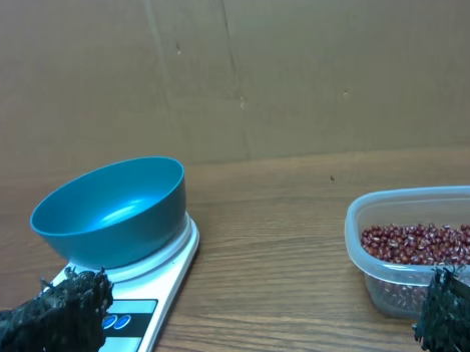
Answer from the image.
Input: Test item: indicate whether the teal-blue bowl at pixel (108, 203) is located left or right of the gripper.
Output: left
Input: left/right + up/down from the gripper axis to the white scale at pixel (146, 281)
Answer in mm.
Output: left 131; down 177
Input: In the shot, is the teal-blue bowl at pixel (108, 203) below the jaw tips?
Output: No
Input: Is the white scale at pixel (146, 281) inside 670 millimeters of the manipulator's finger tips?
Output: Yes
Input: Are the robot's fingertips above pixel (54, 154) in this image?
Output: No
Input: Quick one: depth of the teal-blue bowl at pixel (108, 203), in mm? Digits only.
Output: 432
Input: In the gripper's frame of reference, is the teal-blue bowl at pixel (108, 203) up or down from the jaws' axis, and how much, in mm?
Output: down 148
